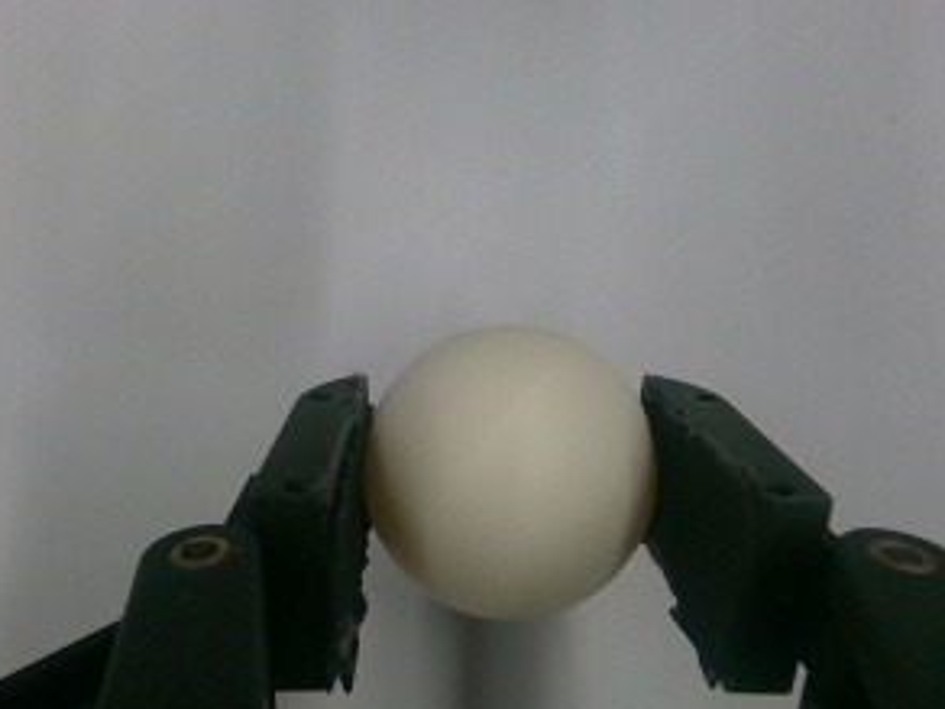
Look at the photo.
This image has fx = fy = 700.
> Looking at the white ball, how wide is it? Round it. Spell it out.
Three centimetres
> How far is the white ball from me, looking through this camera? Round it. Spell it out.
Eight centimetres
